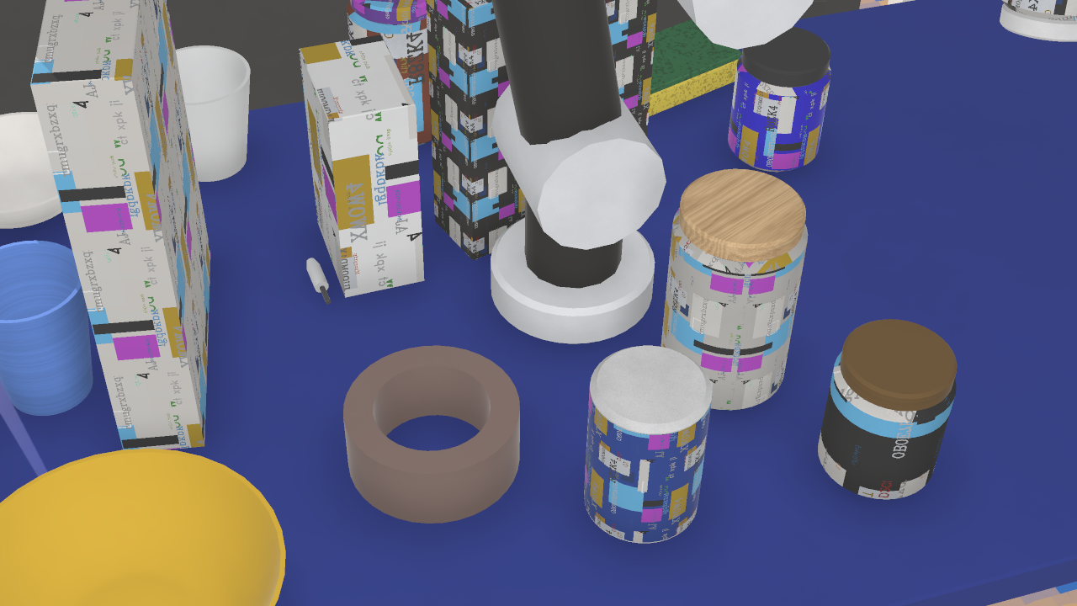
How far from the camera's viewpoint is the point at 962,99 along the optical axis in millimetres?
1332

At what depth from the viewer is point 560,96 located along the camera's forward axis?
3.192 ft

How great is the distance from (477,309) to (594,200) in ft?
0.500

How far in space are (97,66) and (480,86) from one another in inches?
12.11

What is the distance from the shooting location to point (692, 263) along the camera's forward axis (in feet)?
3.193

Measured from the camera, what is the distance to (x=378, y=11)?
1.179m

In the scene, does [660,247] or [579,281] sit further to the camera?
[660,247]

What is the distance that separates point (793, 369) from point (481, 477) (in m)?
0.257

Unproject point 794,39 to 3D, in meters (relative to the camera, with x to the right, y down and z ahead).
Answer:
(0.205, -0.210, 1.217)

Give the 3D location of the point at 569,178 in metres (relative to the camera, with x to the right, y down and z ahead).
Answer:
(0.020, -0.081, 0.999)

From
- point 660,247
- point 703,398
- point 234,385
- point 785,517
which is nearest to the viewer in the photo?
point 703,398

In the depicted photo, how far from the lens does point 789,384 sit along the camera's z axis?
1.072m

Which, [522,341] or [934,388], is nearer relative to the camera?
[934,388]

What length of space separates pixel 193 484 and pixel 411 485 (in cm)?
13.5

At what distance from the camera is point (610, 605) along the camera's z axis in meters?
0.930

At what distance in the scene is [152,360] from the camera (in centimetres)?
96.2

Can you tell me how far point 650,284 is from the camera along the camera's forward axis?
3.632 ft
